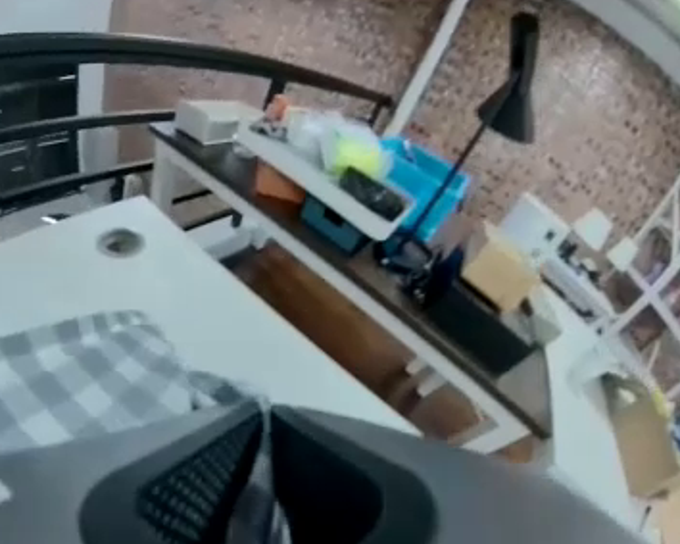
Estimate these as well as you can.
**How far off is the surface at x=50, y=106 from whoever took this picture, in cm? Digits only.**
320.6

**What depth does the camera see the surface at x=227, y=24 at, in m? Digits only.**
2.596

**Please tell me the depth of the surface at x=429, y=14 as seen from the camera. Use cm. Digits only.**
193.2

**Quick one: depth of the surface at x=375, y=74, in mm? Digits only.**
2320

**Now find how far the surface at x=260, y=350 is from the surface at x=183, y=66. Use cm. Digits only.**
86.6

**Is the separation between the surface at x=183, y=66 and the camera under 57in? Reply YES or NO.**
YES.

